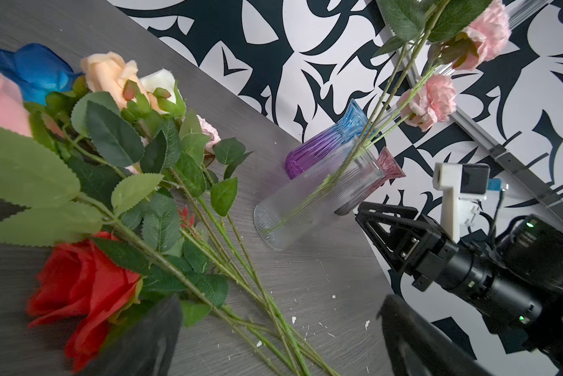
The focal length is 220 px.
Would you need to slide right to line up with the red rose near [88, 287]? no
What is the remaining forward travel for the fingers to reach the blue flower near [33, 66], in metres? 0.123 metres
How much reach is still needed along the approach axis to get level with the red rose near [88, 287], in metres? 0.028 metres
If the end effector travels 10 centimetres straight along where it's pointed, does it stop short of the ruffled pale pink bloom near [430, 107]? yes
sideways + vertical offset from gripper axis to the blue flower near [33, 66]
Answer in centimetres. 18.3 centimetres left, then 8.9 centimetres up
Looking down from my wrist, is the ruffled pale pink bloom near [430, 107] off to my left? no
